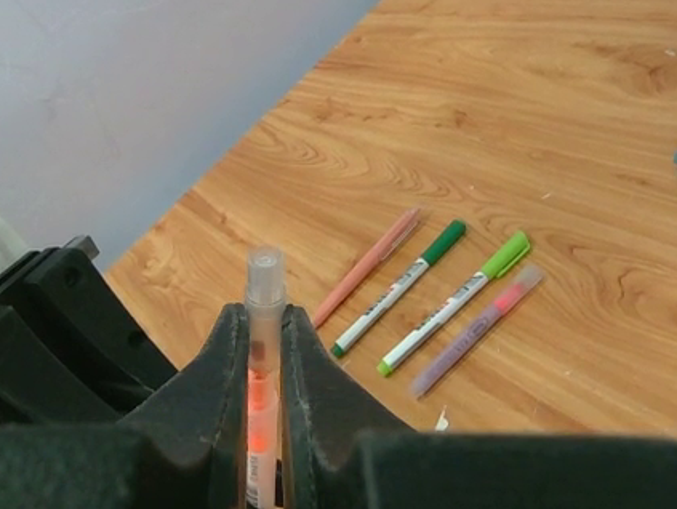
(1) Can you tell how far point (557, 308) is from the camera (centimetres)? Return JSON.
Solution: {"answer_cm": 42}
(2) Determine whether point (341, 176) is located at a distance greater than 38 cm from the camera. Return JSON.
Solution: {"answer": true}
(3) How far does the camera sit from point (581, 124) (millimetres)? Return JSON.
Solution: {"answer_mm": 510}
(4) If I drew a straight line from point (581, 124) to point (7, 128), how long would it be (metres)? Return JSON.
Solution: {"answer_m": 0.59}
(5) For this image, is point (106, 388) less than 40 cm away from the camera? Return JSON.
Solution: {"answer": true}
